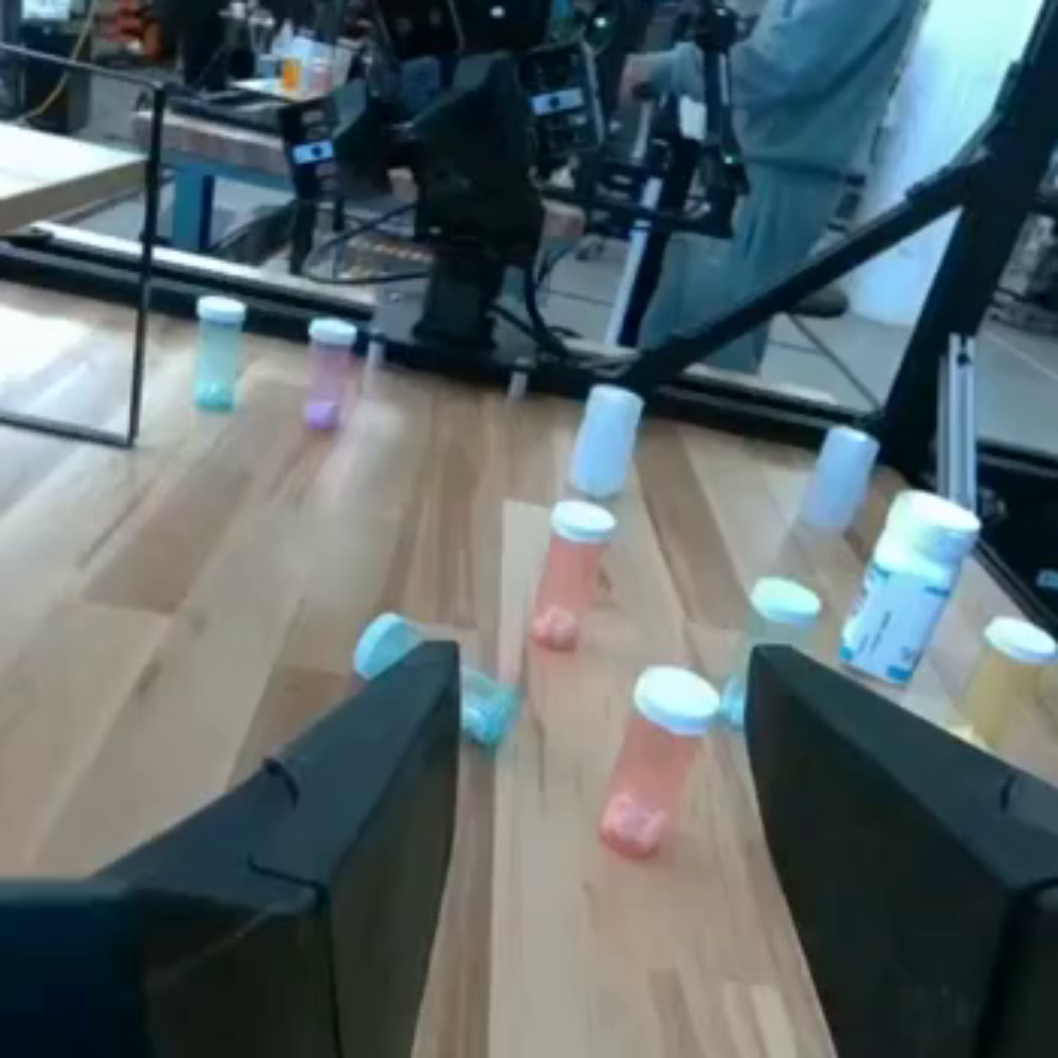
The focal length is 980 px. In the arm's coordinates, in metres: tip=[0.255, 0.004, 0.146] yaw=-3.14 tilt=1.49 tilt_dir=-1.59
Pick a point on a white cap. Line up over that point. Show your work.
White cap: at (678, 699)
Spot straight below the gripper: below the image
Offset right in the image ≈ 0.058 m
Offset up in the image ≈ 0.164 m
Image right, in the arm's axes = (cos(yaw), sin(yaw)) = (cos(-3.14), sin(-3.14)) = (-1.000, -0.002)
Image up, in the arm's axes = (-sin(yaw), cos(yaw)) = (0.002, -1.000)
Move = offset right * image right + offset up * image up = 0.058 * (-1.000, -0.002) + 0.164 * (0.002, -1.000) = (-0.058, -0.164) m
Target = tip + move = (0.255, 0.004) + (-0.058, -0.164) = (0.197, -0.160) m
Length of the move = sqrt((-0.058)^2 + (-0.164)^2) = 0.174 m
Already lined up (within 0.02 m)? 0.174 >= 0.02, so no
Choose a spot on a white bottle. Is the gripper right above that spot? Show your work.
White bottle: at (932, 530)
Spot straight below the gripper: below the image
Offset right in the image ≈ 0.194 m
Offset up in the image ≈ 0.314 m
Image right, in the arm's axes = (cos(yaw), sin(yaw)) = (cos(-3.14), sin(-3.14)) = (-1.000, -0.002)
Image up, in the arm's axes = (-sin(yaw), cos(yaw)) = (0.002, -1.000)
Move = offset right * image right + offset up * image up = 0.194 * (-1.000, -0.002) + 0.314 * (0.002, -1.000) = (-0.193, -0.314) m
Target = tip + move = (0.255, 0.004) + (-0.193, -0.314) = (0.062, -0.310) m
Length of the move = sqrt((-0.193)^2 + (-0.314)^2) = 0.369 m
Lined up (within 0.02 m)? 0.369 >= 0.02, so no
